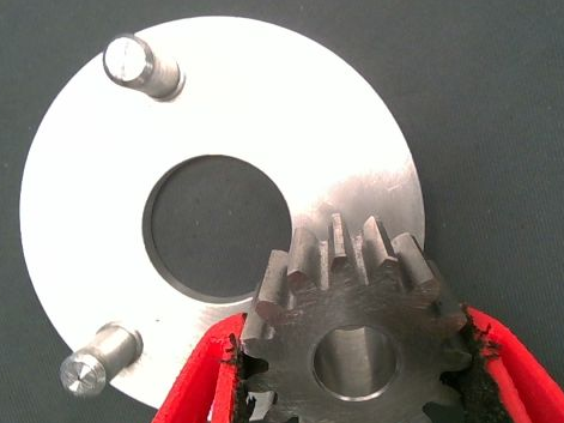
Depth check: is point 386,49 in front of point 301,331 from the camera's point of view? no
Find the real distance, not the image one, between point 552,77 and point 30,159. A rough figure will do. About 17 centimeters.
Give the depth of point 58,94 relative to the camera. A rough figure will do. It's 16 centimeters away.
Point 30,159 is how far from the camera? A rough figure will do. 16 centimeters or so.
depth from camera for point 507,77
A rough figure will do. Roughly 14 centimeters.
How far are point 301,331 and point 58,94 from each other? A rough figure will do. Somewhere around 13 centimeters.
